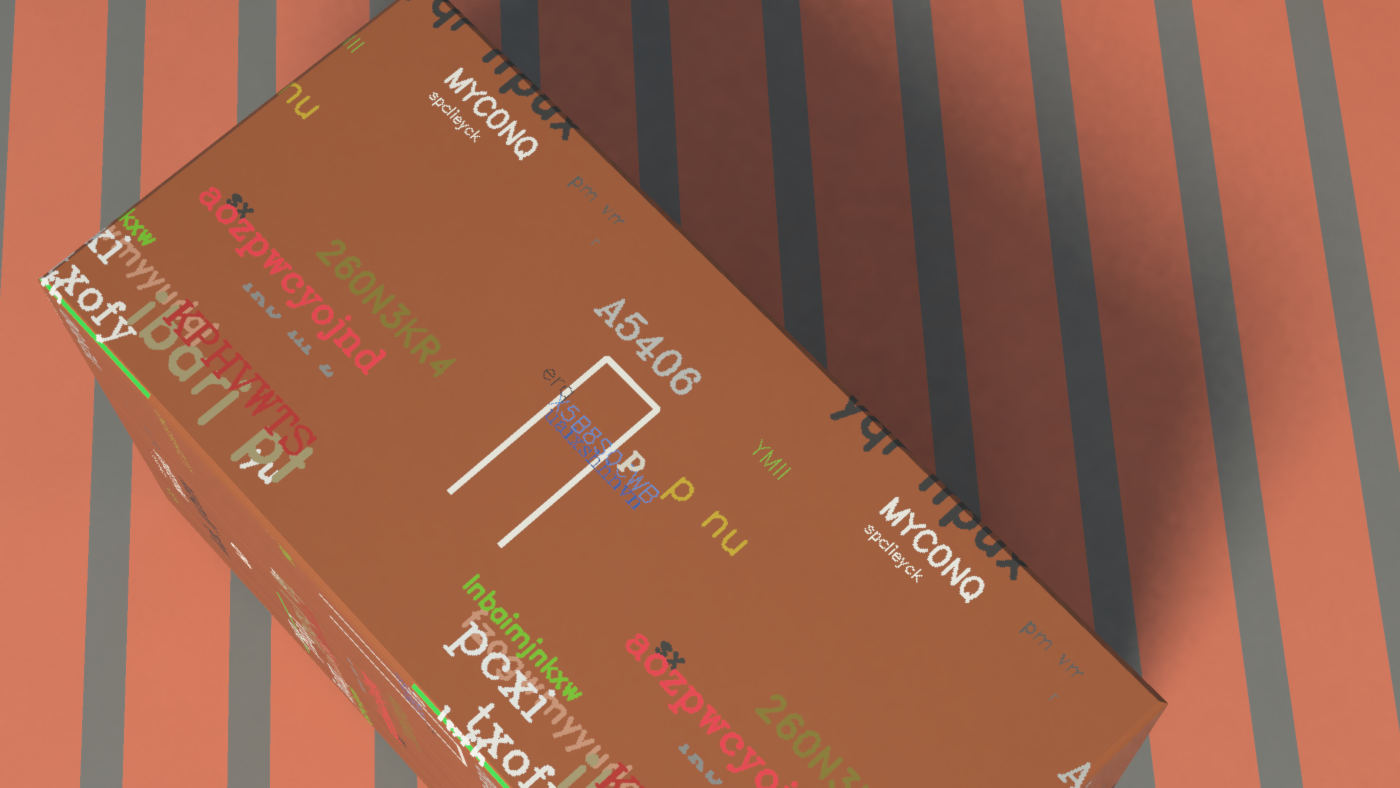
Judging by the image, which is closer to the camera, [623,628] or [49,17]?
[623,628]

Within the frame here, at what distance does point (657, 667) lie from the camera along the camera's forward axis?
268 mm

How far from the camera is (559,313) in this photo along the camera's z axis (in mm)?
283

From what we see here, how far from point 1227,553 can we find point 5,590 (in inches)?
6.56

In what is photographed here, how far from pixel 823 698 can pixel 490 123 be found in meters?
0.08

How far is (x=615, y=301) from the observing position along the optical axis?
0.28 metres

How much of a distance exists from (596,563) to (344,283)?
0.141 ft

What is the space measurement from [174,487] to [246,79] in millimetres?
75

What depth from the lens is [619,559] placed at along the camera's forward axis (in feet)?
0.89

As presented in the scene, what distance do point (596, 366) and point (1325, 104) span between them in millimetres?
146

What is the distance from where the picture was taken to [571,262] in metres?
0.28

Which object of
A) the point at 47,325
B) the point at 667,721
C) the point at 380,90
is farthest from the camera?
the point at 47,325

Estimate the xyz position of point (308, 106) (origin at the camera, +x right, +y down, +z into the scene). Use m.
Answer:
(-0.045, -0.033, 0.292)

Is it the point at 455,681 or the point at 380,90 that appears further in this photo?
the point at 380,90

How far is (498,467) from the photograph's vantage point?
276 millimetres

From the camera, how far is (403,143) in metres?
0.29

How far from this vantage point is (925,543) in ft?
0.90

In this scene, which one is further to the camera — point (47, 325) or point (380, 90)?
point (47, 325)

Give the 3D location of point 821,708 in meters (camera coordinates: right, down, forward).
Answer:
(0.013, 0.033, 0.266)

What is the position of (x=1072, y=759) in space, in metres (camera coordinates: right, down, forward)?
(0.038, 0.038, 0.264)

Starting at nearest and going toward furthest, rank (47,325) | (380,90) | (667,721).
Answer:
(667,721) → (380,90) → (47,325)

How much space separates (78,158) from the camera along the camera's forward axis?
37.4 centimetres
